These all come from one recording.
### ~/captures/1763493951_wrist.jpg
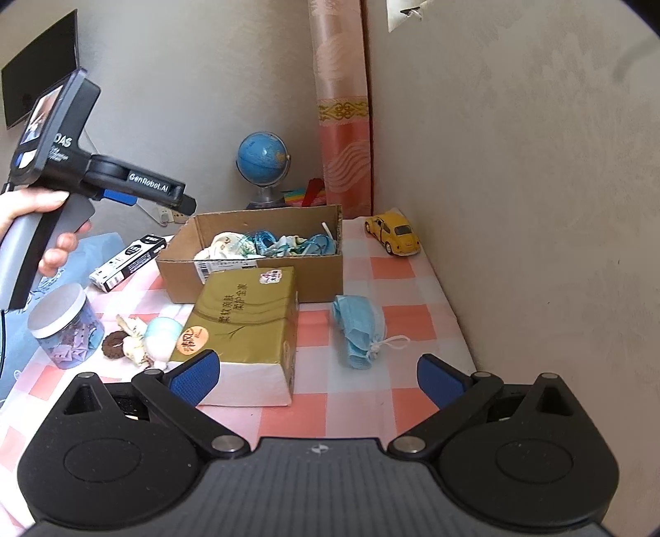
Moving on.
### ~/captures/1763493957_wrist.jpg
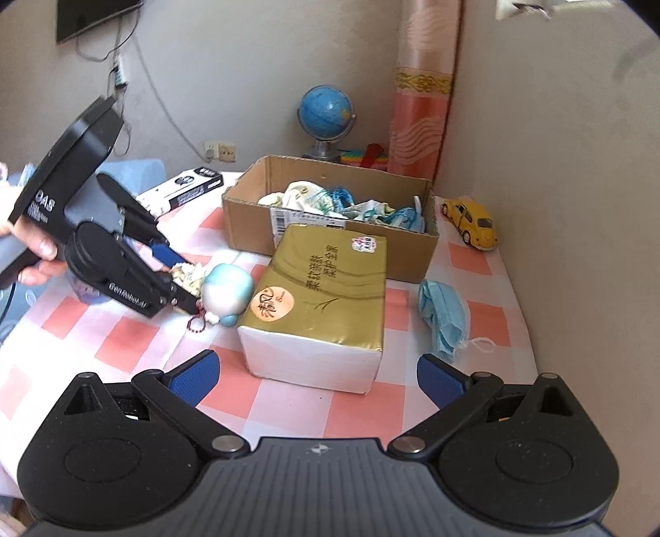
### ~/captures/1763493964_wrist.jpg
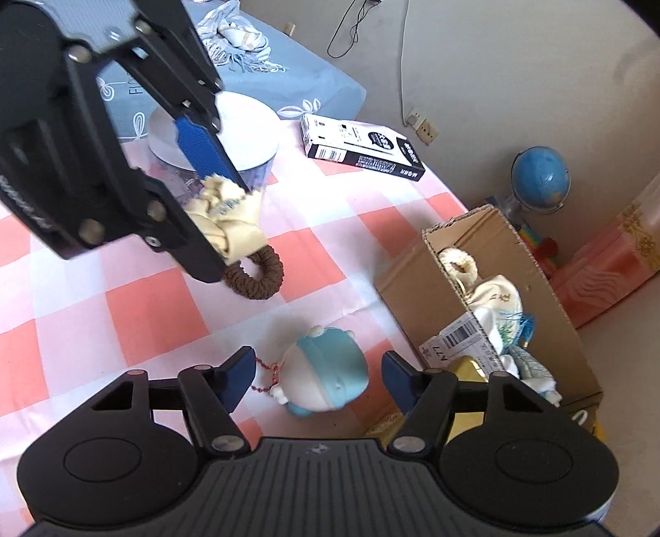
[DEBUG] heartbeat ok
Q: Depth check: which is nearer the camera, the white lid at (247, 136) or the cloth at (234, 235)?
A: the cloth
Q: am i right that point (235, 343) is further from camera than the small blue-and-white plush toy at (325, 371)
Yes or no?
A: yes
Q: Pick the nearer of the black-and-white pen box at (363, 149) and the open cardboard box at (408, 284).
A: the open cardboard box
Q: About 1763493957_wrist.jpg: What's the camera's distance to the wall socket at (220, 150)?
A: about 132.2 cm
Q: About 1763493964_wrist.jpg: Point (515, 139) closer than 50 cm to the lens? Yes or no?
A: no
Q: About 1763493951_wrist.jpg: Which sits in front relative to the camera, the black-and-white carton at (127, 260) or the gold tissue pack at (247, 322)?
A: the gold tissue pack
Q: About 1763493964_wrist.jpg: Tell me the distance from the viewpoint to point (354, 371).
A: about 15.0 cm
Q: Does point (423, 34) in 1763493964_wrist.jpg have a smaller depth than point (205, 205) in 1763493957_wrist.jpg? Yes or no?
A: no
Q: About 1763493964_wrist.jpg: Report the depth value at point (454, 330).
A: about 18.5 cm
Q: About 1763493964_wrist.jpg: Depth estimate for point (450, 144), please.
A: about 108.5 cm
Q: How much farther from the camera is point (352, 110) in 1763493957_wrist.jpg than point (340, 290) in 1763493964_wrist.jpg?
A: 76.0 cm
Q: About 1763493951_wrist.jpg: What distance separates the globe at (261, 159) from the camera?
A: about 105.8 cm
